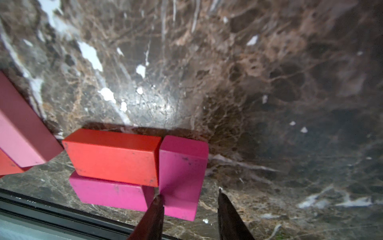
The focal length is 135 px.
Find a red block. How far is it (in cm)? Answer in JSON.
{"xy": [113, 156], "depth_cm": 8.3}
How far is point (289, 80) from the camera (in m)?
0.065
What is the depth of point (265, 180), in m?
0.095
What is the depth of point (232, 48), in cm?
6.3
